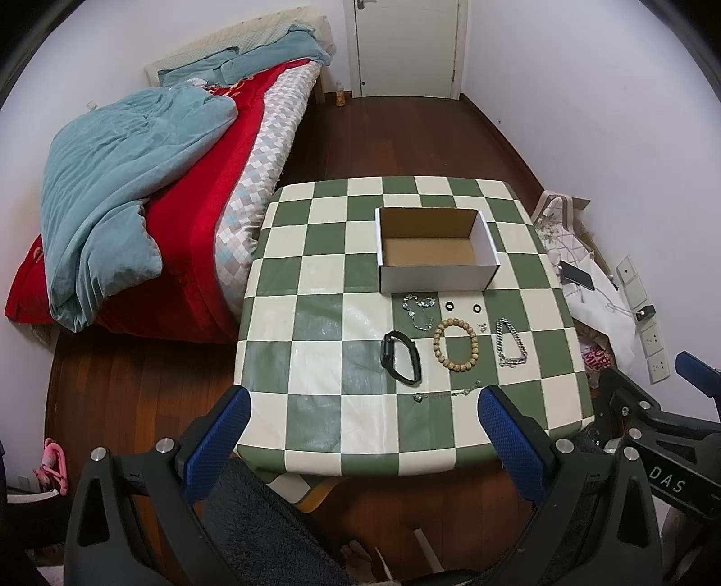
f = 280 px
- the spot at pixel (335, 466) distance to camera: 31 cm.
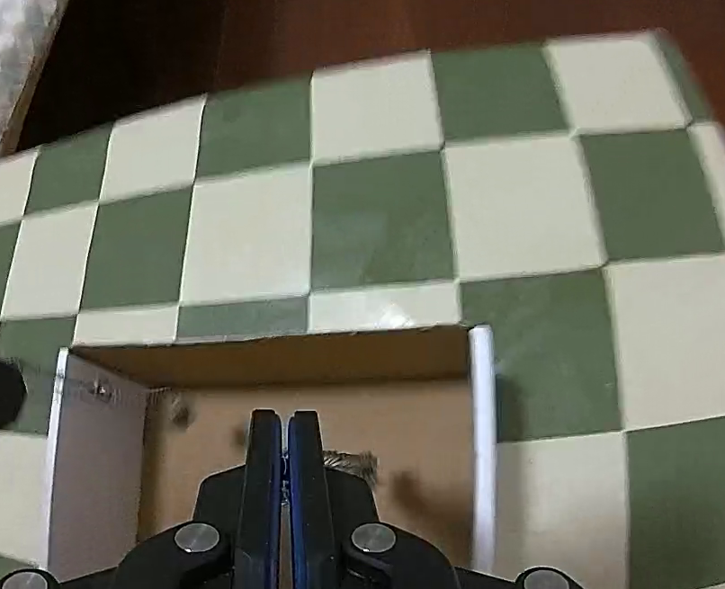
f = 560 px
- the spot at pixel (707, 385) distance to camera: 22 cm.
